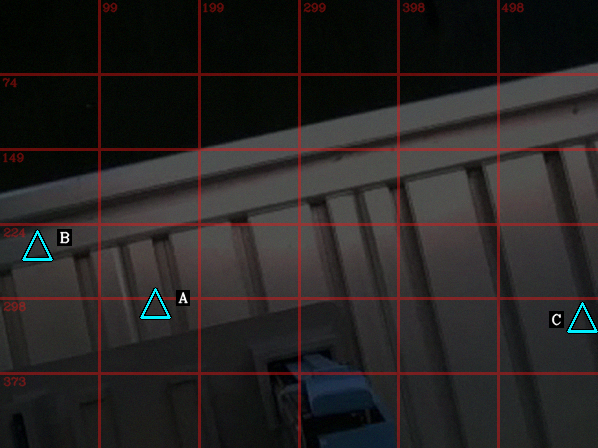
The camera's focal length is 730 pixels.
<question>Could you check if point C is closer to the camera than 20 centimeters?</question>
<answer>no</answer>
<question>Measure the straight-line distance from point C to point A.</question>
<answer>~21.0 centimeters</answer>
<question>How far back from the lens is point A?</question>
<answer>~35.0 centimeters</answer>
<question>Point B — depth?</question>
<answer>~34.9 centimeters</answer>
